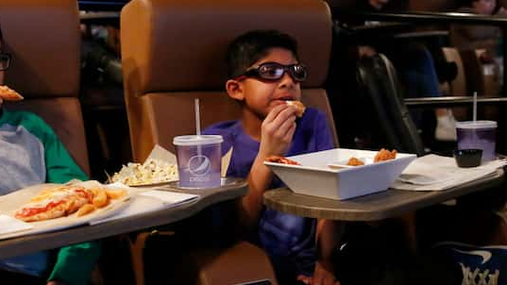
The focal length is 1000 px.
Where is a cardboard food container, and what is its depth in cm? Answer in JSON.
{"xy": [338, 174], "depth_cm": 193.1}
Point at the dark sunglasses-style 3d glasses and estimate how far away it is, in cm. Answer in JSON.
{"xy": [275, 72], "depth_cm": 242.4}
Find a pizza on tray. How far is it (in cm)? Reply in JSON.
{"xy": [66, 202], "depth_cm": 178.9}
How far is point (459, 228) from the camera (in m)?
2.385
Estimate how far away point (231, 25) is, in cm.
258.8
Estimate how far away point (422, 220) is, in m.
2.511
